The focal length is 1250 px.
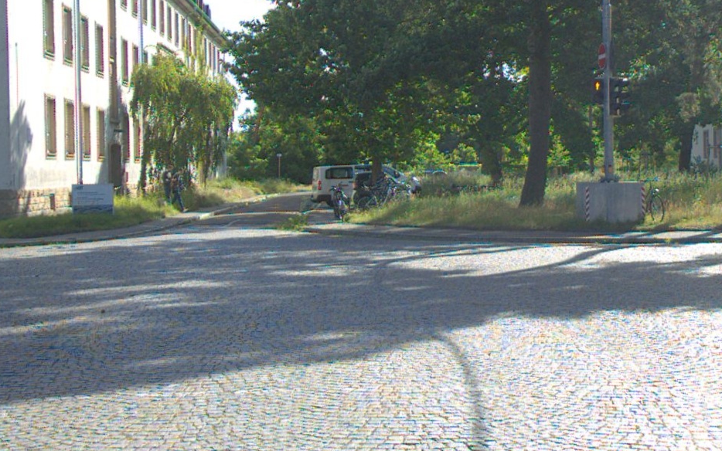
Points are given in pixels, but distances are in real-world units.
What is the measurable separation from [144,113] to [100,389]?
51.0 metres

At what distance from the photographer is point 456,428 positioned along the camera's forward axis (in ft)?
24.2

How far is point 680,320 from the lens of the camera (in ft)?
40.6

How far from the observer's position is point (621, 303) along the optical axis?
13954 mm

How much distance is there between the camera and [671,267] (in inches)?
720

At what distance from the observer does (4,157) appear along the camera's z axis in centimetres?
4067

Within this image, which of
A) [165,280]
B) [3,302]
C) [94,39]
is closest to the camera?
[3,302]

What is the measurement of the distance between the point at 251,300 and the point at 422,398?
709 centimetres

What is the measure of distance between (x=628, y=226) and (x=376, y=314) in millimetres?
16623

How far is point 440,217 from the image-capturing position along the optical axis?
33112mm

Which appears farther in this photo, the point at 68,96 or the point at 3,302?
the point at 68,96

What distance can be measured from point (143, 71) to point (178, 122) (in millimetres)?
2822

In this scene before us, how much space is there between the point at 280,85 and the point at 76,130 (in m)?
8.28

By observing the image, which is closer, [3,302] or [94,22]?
[3,302]

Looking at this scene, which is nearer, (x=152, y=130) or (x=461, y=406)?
(x=461, y=406)

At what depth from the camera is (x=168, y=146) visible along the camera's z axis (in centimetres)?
6049

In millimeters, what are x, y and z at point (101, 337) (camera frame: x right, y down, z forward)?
(-2453, 1006, 12070)

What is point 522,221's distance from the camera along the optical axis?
30786 millimetres

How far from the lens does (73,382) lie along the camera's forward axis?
940 centimetres

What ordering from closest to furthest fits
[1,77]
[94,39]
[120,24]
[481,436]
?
[481,436] → [1,77] → [94,39] → [120,24]

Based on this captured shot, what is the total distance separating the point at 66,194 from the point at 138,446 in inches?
1652

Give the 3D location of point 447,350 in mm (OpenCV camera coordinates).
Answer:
(733, 1001, 10483)

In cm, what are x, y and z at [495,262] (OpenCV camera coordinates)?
(220, 58, 2034)
